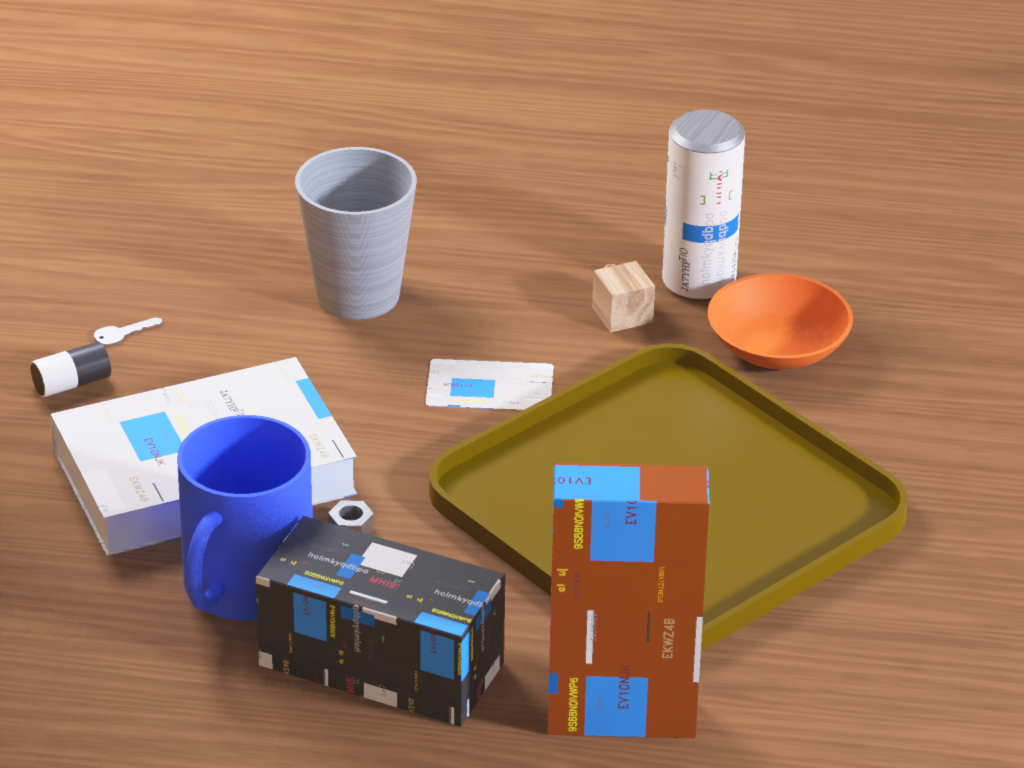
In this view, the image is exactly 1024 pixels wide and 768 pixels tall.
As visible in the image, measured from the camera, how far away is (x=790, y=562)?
7.708 ft

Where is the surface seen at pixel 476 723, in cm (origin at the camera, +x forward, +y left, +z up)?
(222.6, 2.2, -21.0)

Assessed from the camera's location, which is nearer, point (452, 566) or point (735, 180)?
point (452, 566)

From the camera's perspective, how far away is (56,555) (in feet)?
7.711

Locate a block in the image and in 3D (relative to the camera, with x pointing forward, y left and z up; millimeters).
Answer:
[623, 296], at (2540, -79, 62)

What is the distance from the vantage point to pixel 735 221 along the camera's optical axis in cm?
255.7

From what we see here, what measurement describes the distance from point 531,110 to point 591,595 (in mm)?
723

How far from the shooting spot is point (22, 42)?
112.51 inches

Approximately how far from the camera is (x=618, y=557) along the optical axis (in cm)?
213.1

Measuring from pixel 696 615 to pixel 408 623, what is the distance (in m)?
0.177

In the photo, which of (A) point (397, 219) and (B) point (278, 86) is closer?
(A) point (397, 219)

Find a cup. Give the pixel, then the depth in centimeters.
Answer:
[356, 227], 250.3 centimeters

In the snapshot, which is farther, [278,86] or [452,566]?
[278,86]

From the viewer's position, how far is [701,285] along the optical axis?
8.447 feet

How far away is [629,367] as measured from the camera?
2507mm

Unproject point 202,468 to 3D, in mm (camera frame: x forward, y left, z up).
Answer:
(2314, 199, -54)

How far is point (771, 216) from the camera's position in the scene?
267.5 centimetres

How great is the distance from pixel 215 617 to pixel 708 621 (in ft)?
1.033

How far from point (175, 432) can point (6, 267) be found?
10.87 inches
